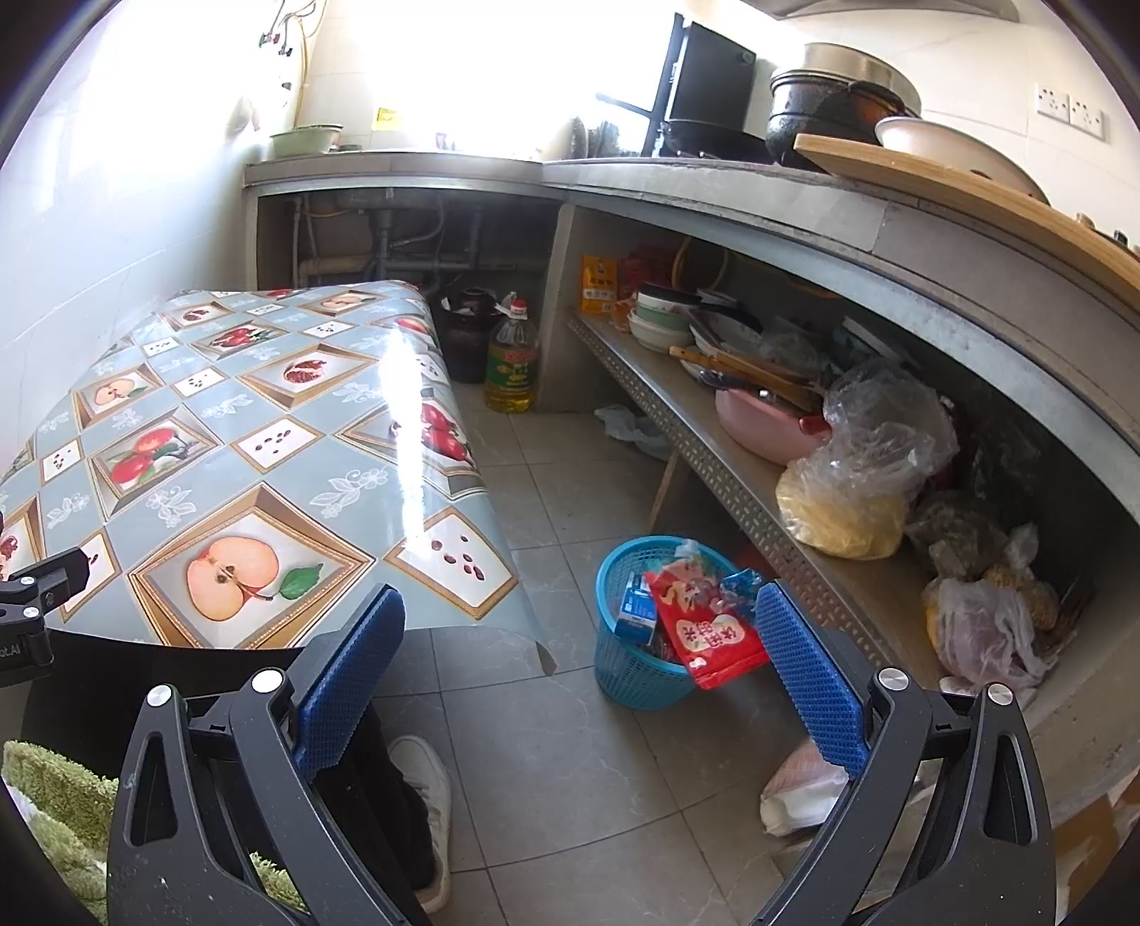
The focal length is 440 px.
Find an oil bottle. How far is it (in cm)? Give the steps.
Location: (512, 352)
Edge pixels: (506, 411), (519, 298)
Apparent span = √((519 - 506)² + (411 - 298)²) = 114 px
Actual span ≈ 34.9 cm
Depth = focal length · actual span / apparent span = 440 · 34.9 / 114 = 134.7 cm
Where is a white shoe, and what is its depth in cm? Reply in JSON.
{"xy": [421, 766], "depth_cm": 45.8}
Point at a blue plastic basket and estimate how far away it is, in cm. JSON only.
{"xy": [639, 679], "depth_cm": 56.2}
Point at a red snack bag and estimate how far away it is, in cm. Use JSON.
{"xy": [718, 647], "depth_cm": 52.2}
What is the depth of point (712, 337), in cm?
73.3
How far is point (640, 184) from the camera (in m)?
0.617
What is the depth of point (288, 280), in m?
1.305
